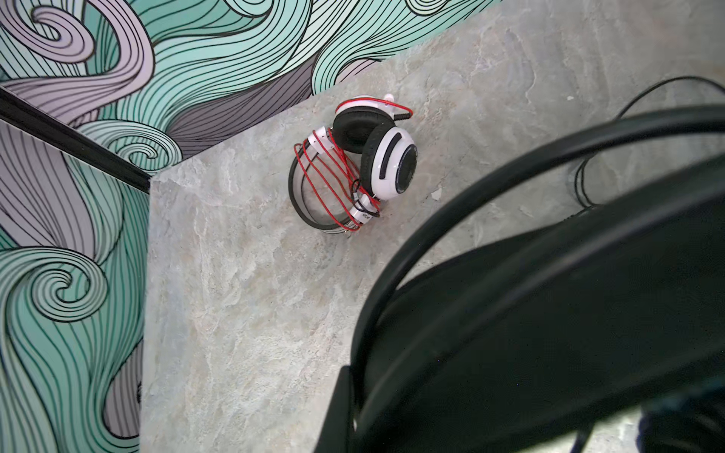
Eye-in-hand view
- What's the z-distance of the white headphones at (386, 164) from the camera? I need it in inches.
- 13.3 inches.
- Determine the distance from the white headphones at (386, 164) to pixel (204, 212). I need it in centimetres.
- 39.0 centimetres.
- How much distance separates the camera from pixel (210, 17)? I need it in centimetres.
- 41.1 centimetres.
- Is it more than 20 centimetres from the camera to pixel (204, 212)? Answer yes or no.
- Yes.
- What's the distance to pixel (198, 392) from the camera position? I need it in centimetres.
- 39.3 centimetres.
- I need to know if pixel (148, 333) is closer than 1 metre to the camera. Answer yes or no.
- Yes.
